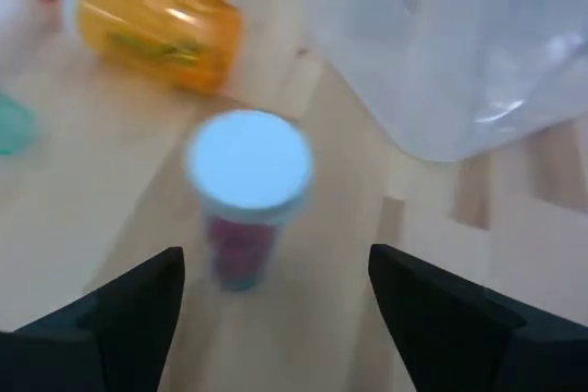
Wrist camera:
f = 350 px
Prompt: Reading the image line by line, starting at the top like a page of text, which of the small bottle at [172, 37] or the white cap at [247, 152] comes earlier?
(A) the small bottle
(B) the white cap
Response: A

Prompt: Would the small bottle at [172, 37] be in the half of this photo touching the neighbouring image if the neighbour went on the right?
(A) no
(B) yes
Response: A

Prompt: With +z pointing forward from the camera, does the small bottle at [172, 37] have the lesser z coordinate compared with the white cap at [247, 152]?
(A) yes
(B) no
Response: B

